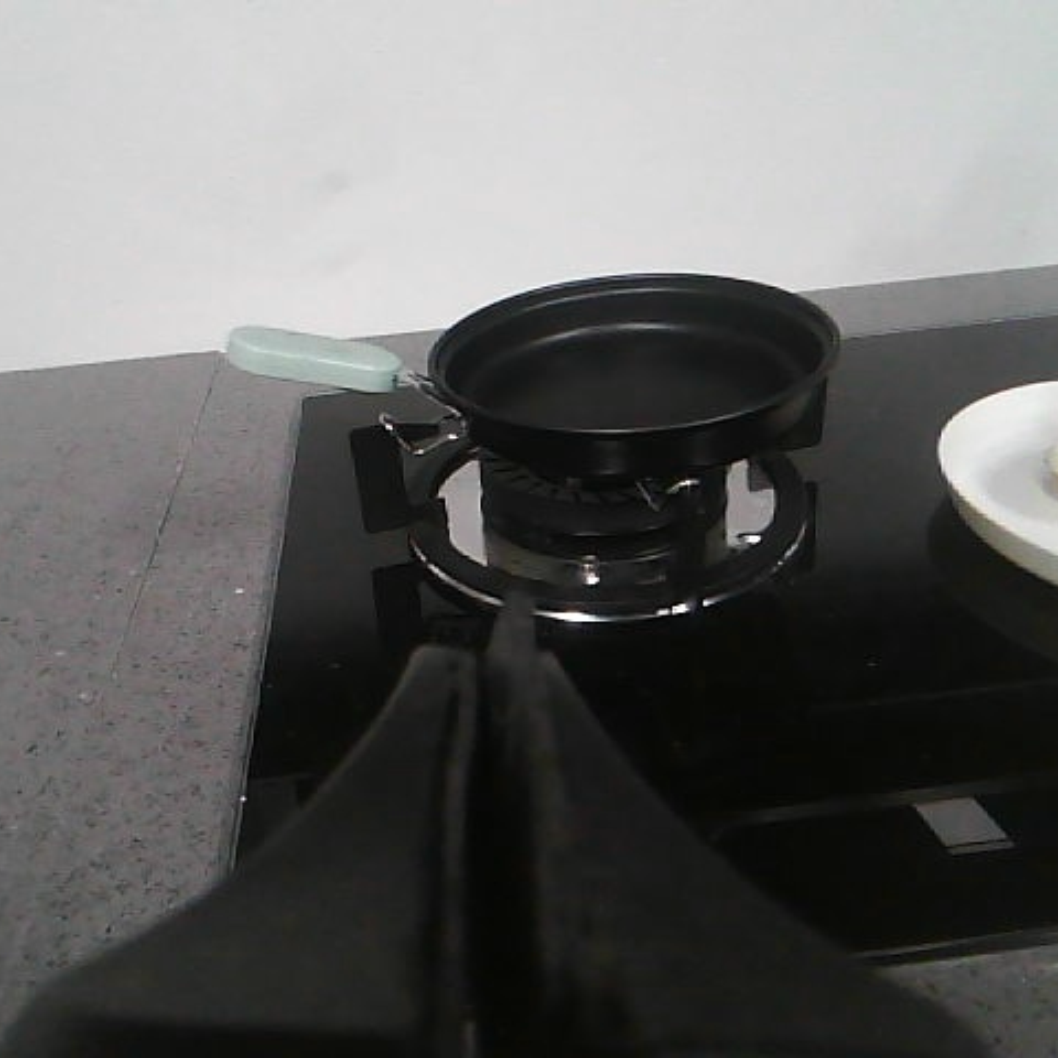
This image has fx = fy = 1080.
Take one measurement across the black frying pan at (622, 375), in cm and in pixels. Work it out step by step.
Physical size ≈ 15.3 cm
Opposite edges: (430, 376), (825, 376)
Apparent size = 825 - 430 = 395 px
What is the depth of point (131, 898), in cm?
32.7
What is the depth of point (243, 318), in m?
0.725
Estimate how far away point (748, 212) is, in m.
0.722
